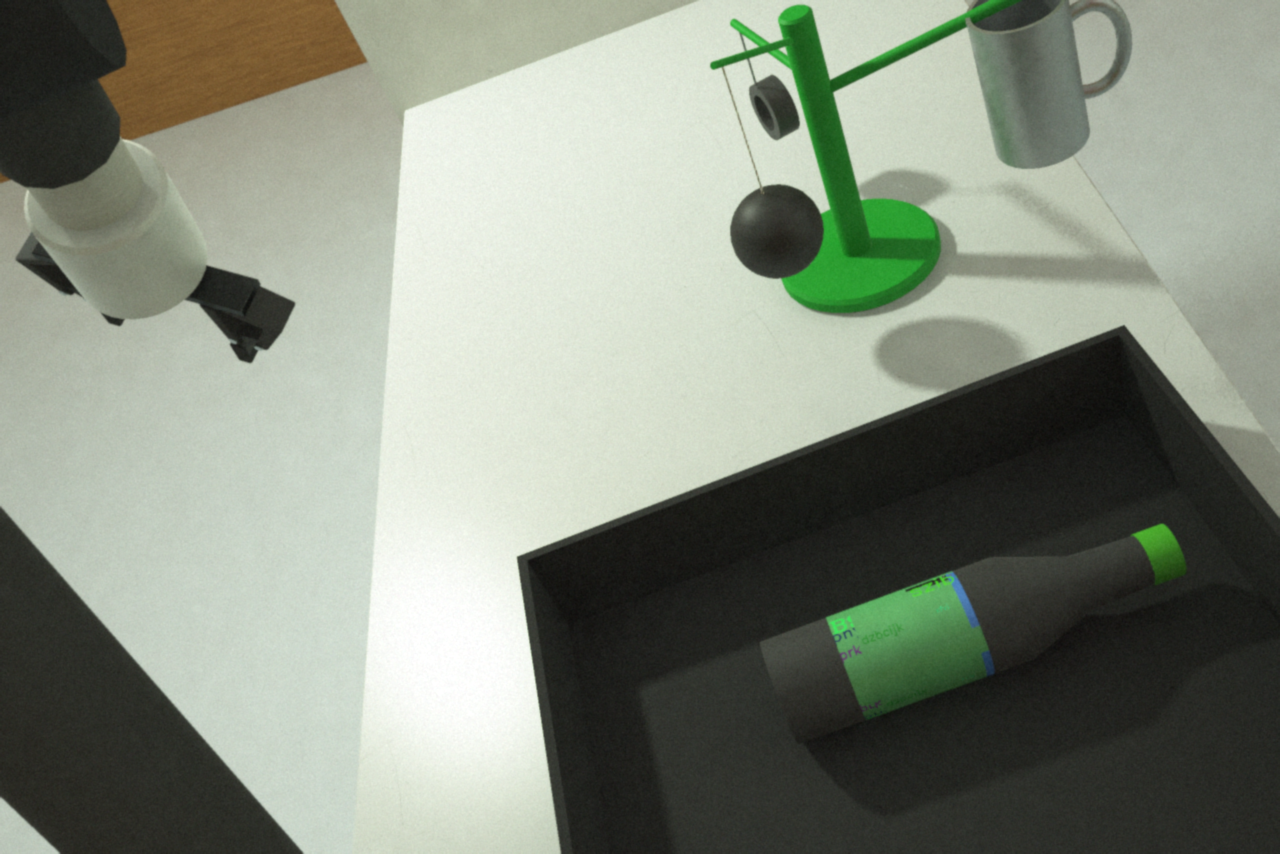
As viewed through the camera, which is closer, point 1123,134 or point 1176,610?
point 1176,610

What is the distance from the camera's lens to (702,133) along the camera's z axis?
1.194 meters

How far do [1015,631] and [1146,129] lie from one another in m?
1.907

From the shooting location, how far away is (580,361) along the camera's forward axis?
1.016 m

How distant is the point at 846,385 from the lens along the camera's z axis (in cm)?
89.6

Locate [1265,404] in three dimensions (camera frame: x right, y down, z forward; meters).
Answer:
(0.905, -0.033, 1.784)

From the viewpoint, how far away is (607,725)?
759 mm

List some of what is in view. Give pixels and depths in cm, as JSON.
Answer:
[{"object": "ball", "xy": [777, 231], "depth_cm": 84.8}]

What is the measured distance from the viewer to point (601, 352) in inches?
39.95

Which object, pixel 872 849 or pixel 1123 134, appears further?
pixel 1123 134

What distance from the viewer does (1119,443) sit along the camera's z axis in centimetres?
77.8

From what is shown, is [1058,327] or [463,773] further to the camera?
[1058,327]

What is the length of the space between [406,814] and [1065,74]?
642mm

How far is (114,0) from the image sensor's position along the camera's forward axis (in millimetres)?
3525

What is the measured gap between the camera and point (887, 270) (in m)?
0.946

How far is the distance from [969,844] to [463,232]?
785 mm

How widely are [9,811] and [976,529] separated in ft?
6.188

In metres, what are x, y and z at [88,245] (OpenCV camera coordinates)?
(-0.252, -0.083, 0.565)
